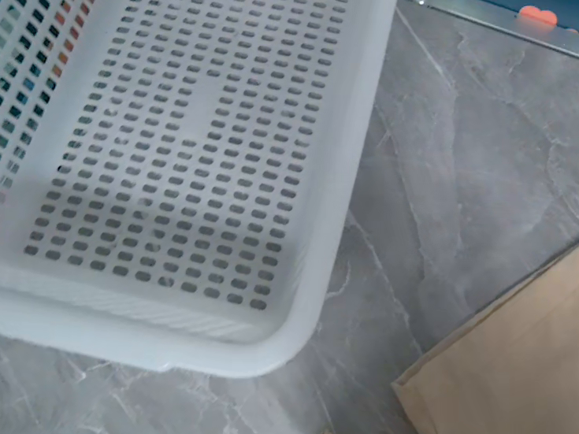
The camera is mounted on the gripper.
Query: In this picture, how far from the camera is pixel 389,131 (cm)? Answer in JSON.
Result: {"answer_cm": 39.2}
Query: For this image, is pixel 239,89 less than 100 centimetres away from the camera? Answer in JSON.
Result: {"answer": true}
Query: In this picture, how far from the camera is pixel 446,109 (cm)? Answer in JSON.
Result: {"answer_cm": 39.3}
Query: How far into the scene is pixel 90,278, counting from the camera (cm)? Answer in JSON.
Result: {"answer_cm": 37.6}
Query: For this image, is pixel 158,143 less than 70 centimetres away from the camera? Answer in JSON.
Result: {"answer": true}
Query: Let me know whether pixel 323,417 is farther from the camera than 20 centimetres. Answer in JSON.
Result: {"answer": true}
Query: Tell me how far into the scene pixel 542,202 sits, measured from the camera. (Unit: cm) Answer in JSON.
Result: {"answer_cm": 35.8}
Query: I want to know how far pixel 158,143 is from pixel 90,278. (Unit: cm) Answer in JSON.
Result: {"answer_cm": 9.9}
